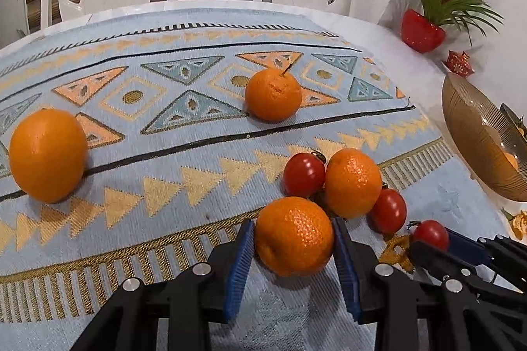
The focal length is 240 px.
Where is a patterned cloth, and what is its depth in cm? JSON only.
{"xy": [181, 164], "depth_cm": 14.6}
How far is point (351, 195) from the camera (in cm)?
13.6
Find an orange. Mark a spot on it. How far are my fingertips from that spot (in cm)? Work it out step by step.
Where the fingertips would meet: pixel (290, 228), depth ≈ 13.1 cm
Orange: pixel (294, 235), depth ≈ 10.3 cm
Ahead = object depth − fingertip depth = 10.3 − 13.1 = -2.8 cm
Right of the fingertips ≈ 0.2 cm
Down from the fingertips ≈ -0.4 cm
Total distance = √(ahead² + right² + down²) = √((-2.8)² + 0.2² + (-0.4)²) = 2.8 cm
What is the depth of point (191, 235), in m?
0.121
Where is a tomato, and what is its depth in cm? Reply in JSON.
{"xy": [387, 214], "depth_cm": 15.1}
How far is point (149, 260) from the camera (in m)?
0.104
